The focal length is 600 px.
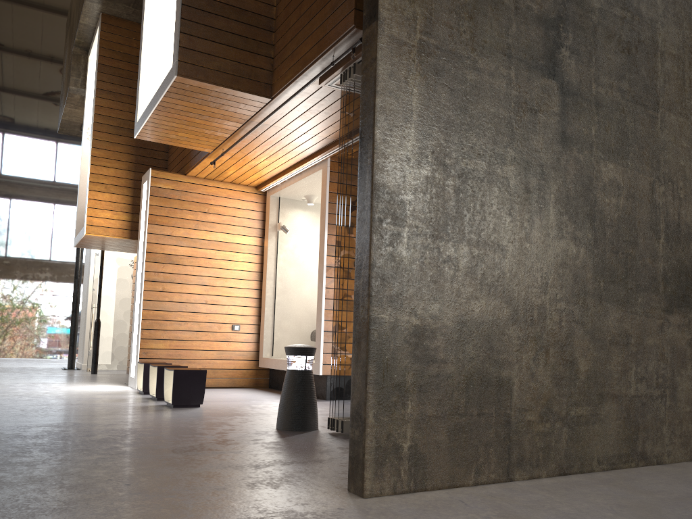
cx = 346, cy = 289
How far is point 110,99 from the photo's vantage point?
935 cm

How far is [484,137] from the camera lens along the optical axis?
10.8 feet

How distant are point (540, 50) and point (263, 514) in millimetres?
2985

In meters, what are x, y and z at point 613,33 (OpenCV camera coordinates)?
(1.74, -1.67, 3.90)

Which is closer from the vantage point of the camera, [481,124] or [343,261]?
[481,124]

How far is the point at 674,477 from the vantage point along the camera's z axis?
350 cm

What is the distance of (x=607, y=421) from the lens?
364 cm

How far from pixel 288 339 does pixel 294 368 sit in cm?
423

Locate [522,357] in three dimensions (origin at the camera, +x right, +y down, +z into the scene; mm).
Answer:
(981, 376, 3322)

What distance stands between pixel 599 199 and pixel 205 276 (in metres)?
6.20

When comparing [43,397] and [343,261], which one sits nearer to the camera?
[343,261]

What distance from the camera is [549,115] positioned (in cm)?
355

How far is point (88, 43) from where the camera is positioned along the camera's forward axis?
10.4m

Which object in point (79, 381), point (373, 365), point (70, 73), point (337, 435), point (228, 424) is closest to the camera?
point (373, 365)

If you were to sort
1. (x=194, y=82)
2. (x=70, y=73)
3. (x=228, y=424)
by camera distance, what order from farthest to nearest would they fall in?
(x=70, y=73), (x=194, y=82), (x=228, y=424)

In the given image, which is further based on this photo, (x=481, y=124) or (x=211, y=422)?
(x=211, y=422)

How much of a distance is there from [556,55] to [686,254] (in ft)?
5.56

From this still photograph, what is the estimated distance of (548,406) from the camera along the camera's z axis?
3396 mm

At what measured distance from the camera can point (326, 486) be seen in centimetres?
298

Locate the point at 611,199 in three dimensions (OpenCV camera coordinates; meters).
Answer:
(1.68, -0.57, 3.79)

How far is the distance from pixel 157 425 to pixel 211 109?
10.6 feet

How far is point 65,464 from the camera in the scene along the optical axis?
3.28m

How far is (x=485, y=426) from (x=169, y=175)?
6.73 meters
